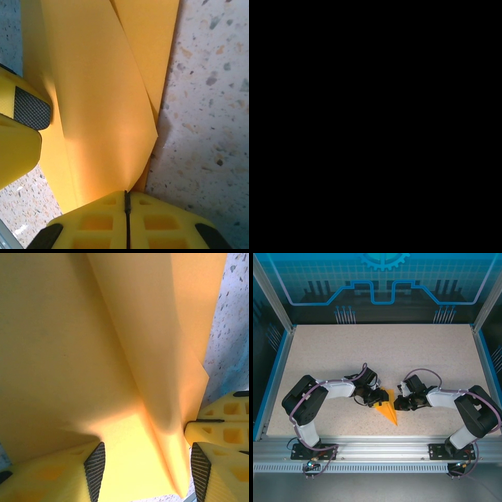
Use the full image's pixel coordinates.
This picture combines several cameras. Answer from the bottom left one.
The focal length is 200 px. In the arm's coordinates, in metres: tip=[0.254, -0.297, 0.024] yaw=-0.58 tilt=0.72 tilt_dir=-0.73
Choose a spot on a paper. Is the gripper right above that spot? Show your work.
Paper: at (56, 357)
Going straight down, the gripper lands at: (130, 435)
Gap right in the picture ≈ -0.024 m
Gap up in the picture ≈ 0.051 m
Picture right, in the arm's axes = (cos(yaw), sin(yaw)) = (cos(-0.58), sin(-0.58)) = (0.836, -0.548)
Picture up, in the arm's axes = (-sin(yaw), cos(yaw)) = (0.548, 0.836)
Move = gap right × picture right + gap up × picture up = -0.024 × (0.836, -0.548) + 0.051 × (0.548, 0.836) = (0.008, 0.056) m
New position = tip + move = (0.254, -0.297) + (0.008, 0.056) = (0.262, -0.241) m
Distance to move = √(0.008² + 0.056²) = 0.057 m
Lined up (within 0.02 m)? 0.057 ≥ 0.02, so no
